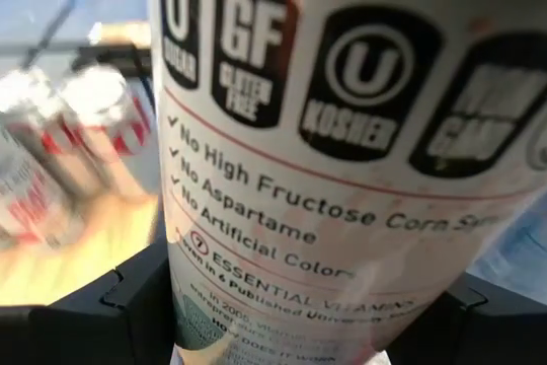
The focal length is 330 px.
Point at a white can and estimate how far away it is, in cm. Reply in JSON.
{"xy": [109, 121], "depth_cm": 27.6}
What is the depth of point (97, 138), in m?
0.286
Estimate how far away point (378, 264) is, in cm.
4.9
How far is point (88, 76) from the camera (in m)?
0.287
